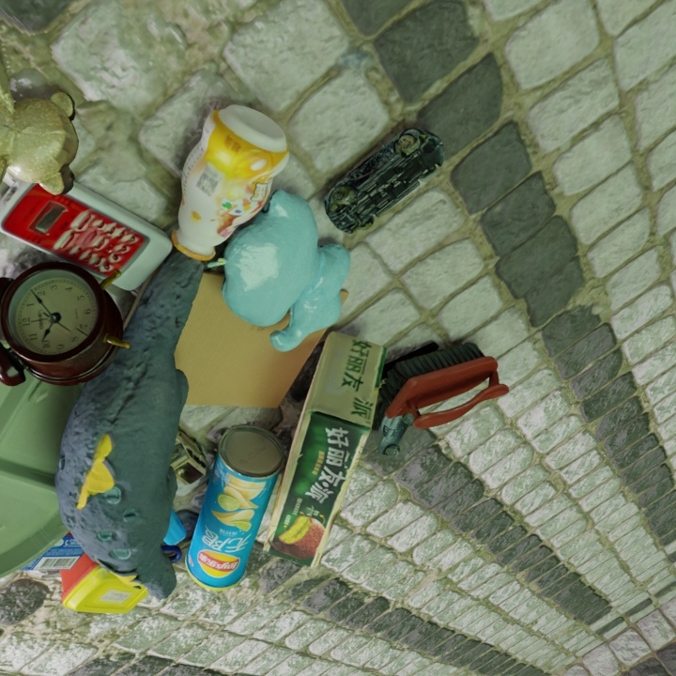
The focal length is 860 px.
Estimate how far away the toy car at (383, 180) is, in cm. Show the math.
Opposite edges: (331, 221), (437, 136)
Real size across the line of sight ~ 10.9 cm
Size in pixels = sqrt((437 - 331)**2 + (221 - 136)**2) = 136 px
Distance = focal length * real size / size in pixels = 860 * 10.9 / 136 = 68.9 cm
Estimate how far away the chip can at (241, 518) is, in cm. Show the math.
Opposite edges: (259, 427), (205, 588)
Real size across the line of sight ~ 18.3 cm
Size in pixels = sqrt((259 - 205)**2 + (588 - 427)**2) = 170 px
Distance = focal length * real size / size in pixels = 860 * 18.3 / 170 = 92.6 cm
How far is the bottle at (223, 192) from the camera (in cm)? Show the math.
Opposite edges: (261, 112), (188, 256)
Real size across the line of sight ~ 11.4 cm
Size in pixels = sqrt((261 - 188)**2 + (256 - 112)**2) = 161 px
Distance = focal length * real size / size in pixels = 860 * 11.4 / 161 = 60.9 cm
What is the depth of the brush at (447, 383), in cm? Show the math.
Opposite edges: (373, 426), (507, 386)
Real size across the line of sight ~ 14.8 cm
Size in pixels = sqrt((507 - 373)**2 + (426 - 386)**2) = 140 px
Distance = focal length * real size / size in pixels = 860 * 14.8 / 140 = 90.9 cm
